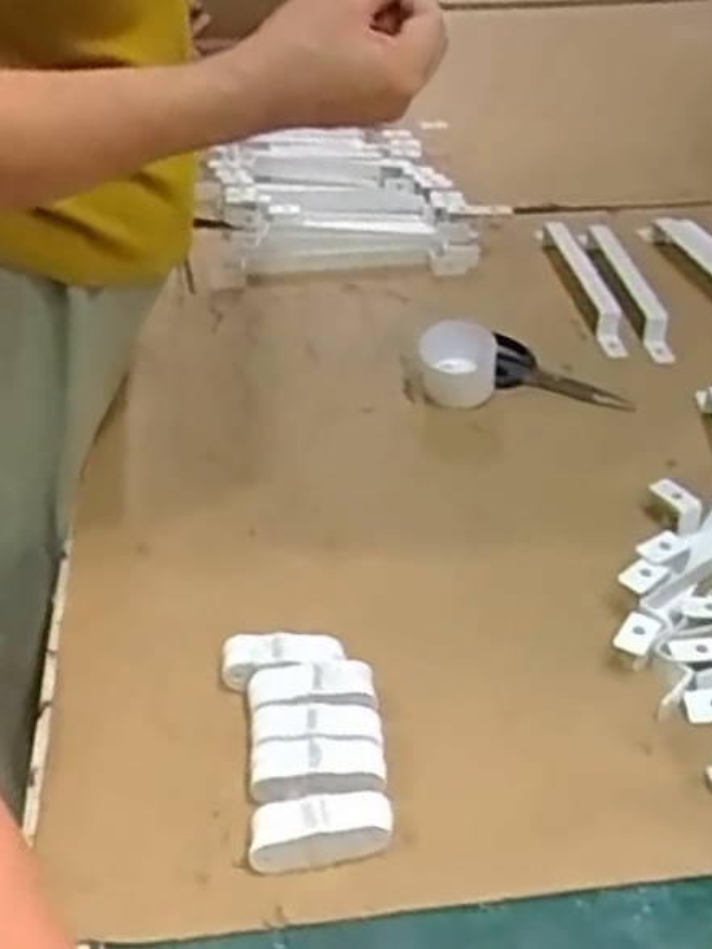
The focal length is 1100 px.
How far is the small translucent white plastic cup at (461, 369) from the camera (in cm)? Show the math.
Endpoints: (456, 319), (456, 409)
Real size ≈ 7.8 cm
Size in pixels = 409 - 319 = 90 px
Depth = focal length × real size / size in pixels = 1100 × 7.8 / 90 = 95.3 cm
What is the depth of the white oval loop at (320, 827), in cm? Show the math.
Endpoints: (248, 843), (393, 822)
Real size ≈ 8.0 cm
Size in pixels = √((393 - 248)² + (843 - 822)²) = 147 px
Depth = focal length × real size / size in pixels = 1100 × 8.0 / 147 = 59.9 cm
